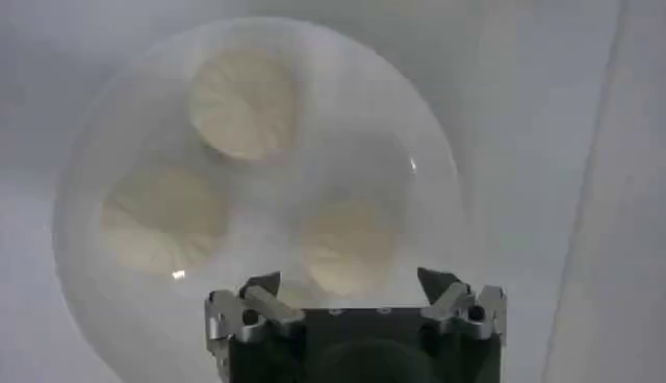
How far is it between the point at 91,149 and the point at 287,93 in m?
0.15

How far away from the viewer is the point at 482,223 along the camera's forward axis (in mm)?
329

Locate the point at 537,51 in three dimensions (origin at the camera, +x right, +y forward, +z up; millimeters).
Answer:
(204, 339, 146)

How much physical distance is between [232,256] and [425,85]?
22.7cm

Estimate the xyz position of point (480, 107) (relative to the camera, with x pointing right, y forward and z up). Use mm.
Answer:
(140, 326, 86)

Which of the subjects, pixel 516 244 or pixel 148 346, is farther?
pixel 516 244

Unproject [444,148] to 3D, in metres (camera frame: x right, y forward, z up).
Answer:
(0.096, 0.297, 0.042)

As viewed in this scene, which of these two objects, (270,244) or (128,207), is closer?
(128,207)

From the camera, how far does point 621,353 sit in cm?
36.8

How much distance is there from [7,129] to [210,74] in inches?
5.86

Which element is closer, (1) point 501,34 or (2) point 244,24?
(2) point 244,24

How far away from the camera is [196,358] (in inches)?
10.57

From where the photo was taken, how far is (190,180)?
259 millimetres

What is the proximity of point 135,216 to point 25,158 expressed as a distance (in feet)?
0.30

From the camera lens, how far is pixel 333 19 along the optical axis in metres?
0.29

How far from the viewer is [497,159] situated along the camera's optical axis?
1.088 ft

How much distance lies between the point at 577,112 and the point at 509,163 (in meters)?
0.10

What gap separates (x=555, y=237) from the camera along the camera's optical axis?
351mm

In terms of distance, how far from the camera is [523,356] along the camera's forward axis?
348mm

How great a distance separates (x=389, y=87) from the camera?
0.28m

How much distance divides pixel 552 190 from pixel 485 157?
0.09m
